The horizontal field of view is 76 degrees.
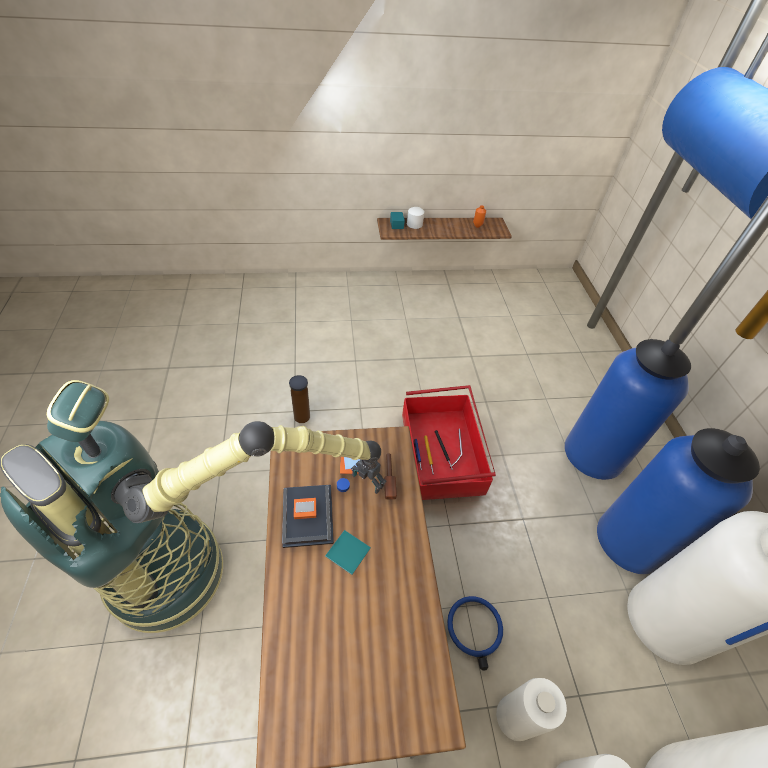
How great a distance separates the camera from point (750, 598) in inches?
73.23

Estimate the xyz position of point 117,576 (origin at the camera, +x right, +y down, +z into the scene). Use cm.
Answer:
(-104.1, 75.2, 189.6)

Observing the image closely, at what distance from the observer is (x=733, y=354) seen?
287.4cm

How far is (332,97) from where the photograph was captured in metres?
3.284

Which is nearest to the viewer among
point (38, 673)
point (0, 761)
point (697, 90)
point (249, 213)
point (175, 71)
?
point (0, 761)

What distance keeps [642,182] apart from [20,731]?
15.894 feet

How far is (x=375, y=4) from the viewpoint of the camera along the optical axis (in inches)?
115.21

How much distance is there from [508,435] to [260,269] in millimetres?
2544

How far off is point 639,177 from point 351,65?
2243 millimetres

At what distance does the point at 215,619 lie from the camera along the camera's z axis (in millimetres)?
2433

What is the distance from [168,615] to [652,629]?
2.341 m

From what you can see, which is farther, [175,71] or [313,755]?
[175,71]

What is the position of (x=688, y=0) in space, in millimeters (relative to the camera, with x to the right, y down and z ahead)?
(1940, -2443, 3091)

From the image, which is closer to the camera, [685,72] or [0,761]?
[0,761]

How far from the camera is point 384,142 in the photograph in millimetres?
3549

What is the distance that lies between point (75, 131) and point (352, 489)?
3.129 metres

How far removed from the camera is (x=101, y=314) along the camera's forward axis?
3812 millimetres

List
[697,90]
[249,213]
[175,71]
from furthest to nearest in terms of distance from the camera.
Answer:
[249,213]
[175,71]
[697,90]

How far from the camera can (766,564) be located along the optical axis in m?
1.846

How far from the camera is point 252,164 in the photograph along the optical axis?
140.23 inches

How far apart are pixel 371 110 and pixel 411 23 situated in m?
0.556

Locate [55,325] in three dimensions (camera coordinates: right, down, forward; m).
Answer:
(-2.506, -0.446, 3.702)

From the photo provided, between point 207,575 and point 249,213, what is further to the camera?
point 249,213
